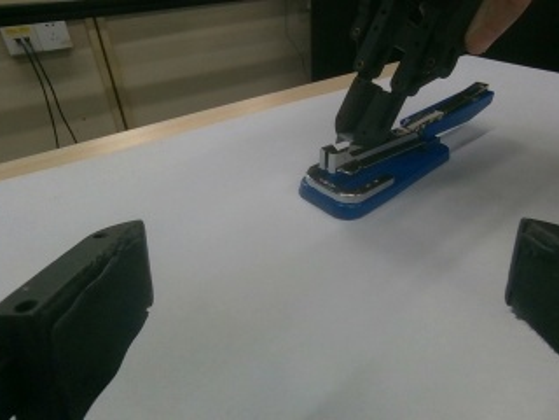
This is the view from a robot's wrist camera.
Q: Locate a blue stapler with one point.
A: column 381, row 179
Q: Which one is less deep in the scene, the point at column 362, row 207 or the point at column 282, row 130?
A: point at column 362, row 207
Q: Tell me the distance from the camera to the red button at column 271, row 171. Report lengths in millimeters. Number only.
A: Not found
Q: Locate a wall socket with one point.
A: column 35, row 37
